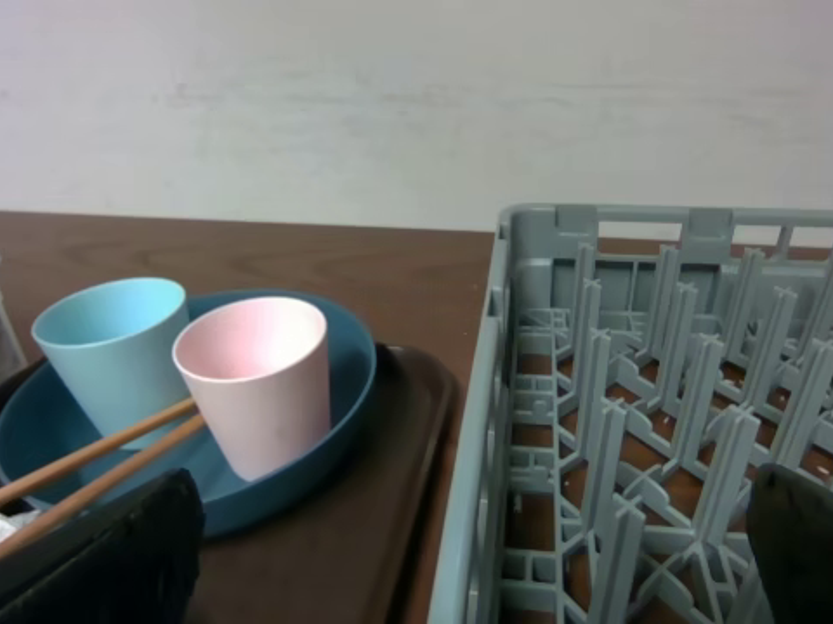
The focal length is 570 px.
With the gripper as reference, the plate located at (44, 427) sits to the left.
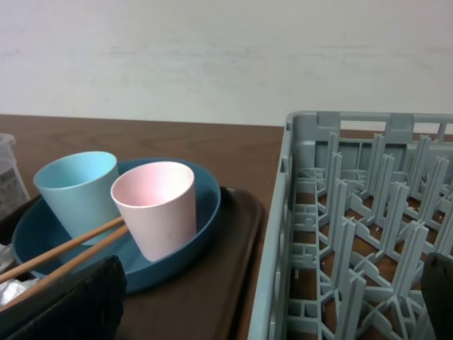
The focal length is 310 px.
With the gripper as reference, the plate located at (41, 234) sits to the left.
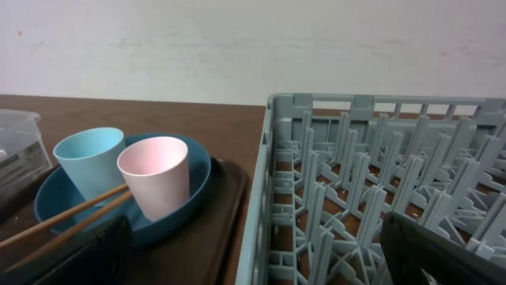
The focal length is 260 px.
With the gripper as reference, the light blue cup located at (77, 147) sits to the left.
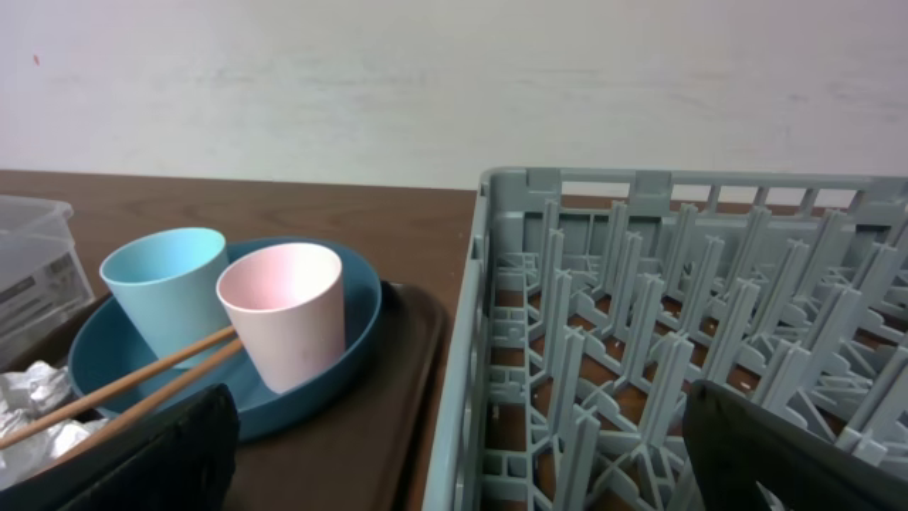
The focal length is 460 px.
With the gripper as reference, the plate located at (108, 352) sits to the left.
